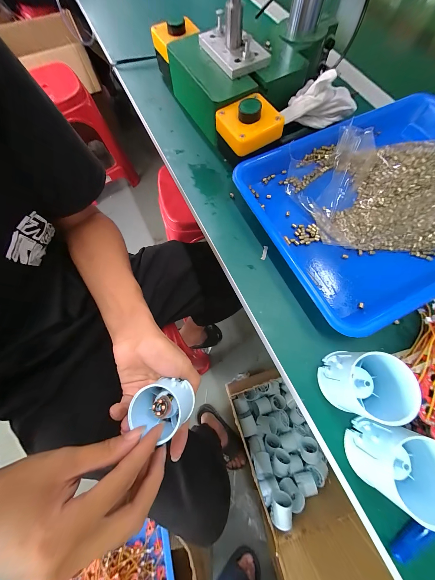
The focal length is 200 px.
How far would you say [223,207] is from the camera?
27.2 centimetres

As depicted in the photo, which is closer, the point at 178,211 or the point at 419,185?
the point at 419,185

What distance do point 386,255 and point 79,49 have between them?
183.4 centimetres

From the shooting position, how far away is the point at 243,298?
23.1 centimetres

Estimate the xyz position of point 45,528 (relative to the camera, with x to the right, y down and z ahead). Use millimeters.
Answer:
(-101, 139, 117)

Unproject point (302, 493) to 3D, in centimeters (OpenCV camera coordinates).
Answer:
(24.4, 58.5, 57.4)

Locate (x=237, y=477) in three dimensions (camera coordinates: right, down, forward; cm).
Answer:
(7.7, 72.3, 76.8)

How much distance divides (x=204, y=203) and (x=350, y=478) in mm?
332

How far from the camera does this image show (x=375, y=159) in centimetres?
27.2

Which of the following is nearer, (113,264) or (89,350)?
(113,264)

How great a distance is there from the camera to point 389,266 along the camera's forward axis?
0.237 meters

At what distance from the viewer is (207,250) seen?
17.06 inches

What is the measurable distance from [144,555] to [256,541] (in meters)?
0.469

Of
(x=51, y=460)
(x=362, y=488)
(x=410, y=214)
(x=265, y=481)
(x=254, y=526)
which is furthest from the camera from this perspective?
(x=254, y=526)

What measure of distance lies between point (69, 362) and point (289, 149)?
18.12 inches

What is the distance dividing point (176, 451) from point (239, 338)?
0.740m

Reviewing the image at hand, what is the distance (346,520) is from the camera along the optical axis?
502mm

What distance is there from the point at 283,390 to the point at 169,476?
1.910 ft

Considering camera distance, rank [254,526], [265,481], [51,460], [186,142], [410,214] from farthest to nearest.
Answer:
[254,526] → [265,481] → [186,142] → [410,214] → [51,460]

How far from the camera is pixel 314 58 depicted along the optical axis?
0.330 meters

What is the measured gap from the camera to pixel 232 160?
29.6cm

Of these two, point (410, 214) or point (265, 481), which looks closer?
point (410, 214)

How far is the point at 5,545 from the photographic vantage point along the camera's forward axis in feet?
0.374
